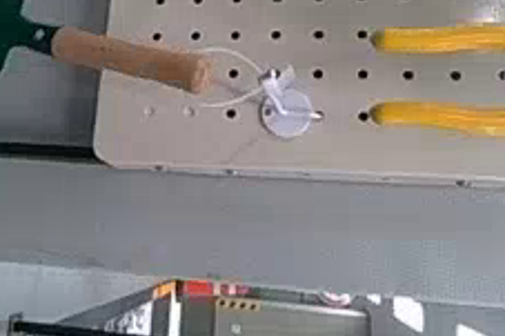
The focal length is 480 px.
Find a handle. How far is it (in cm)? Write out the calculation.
Location: (174, 67)
Endpoints: (54, 40), (210, 77)
Size in the image = √((210 - 54)² + (77 - 40)²) = 160 px
Physical size ≈ 8.7 cm
Distance = focal length · physical size / size in the image = 480 · 8.7 / 160 = 26.1 cm
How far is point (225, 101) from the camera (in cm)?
33.4
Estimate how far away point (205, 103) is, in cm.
33.6
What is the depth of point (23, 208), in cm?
37.4
